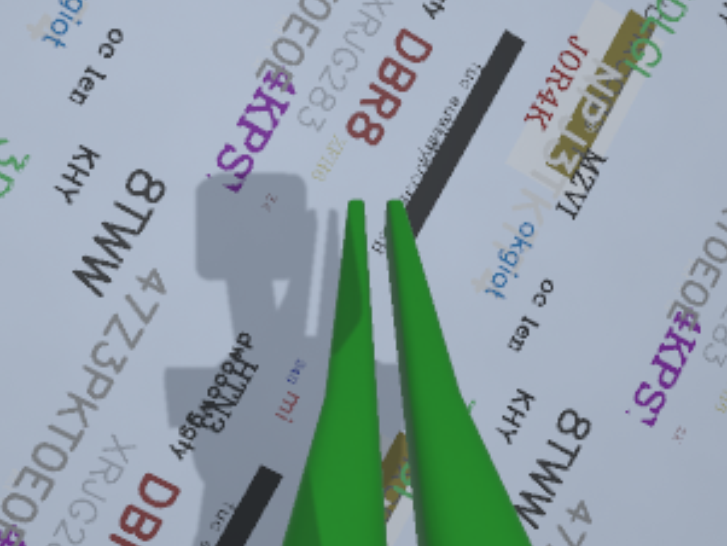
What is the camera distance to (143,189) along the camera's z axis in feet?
0.823

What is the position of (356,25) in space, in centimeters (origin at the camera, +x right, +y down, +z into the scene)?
(-0.4, -10.6, 25.1)

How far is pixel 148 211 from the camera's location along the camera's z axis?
0.253 meters

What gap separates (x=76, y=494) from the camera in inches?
10.61

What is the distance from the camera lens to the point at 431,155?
10.45 inches

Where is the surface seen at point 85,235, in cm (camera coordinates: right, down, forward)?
(-11.3, -1.7, 25.1)

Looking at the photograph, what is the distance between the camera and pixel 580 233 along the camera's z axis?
282mm

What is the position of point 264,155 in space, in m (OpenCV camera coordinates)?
(-0.042, -0.051, 0.255)

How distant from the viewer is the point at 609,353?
0.963 feet

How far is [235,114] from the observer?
25.0cm

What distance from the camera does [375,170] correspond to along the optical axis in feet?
0.863

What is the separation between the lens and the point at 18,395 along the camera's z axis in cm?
25.9
